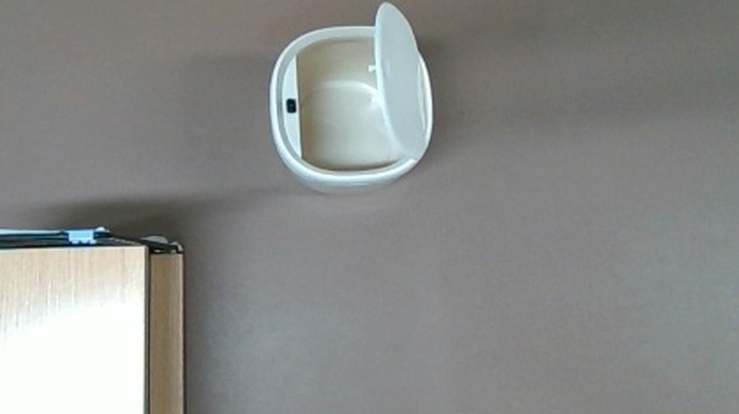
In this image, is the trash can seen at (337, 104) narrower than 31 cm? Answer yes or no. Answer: Yes.
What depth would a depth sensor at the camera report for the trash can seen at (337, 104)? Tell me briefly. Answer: The distance from the camera to the trash can seen at (337, 104) is 69.5 cm.
